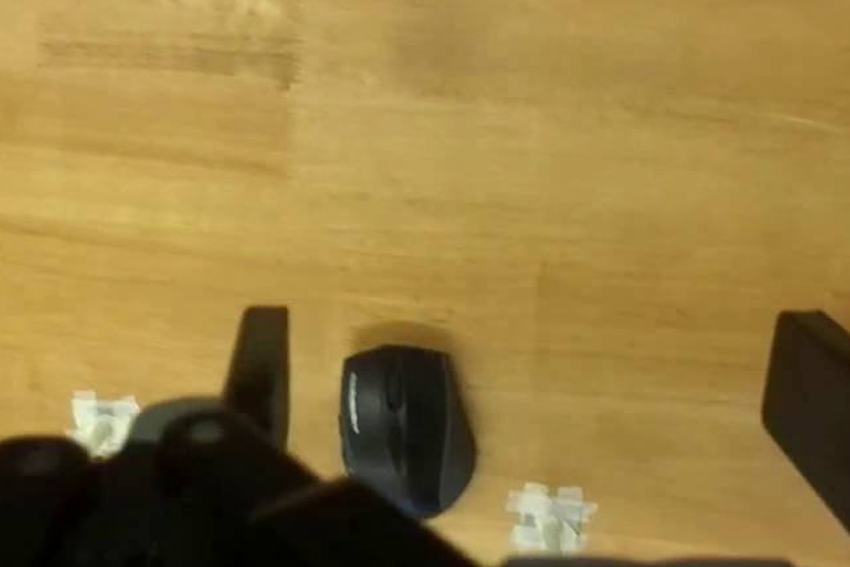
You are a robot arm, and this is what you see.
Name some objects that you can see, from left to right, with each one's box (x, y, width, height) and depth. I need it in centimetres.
- white tape piece: [68, 391, 73, 67]; 55.2 cm
- black computer mouse: [339, 345, 137, 173]; 49.7 cm
- white tape piece: [507, 483, 89, 72]; 53.5 cm

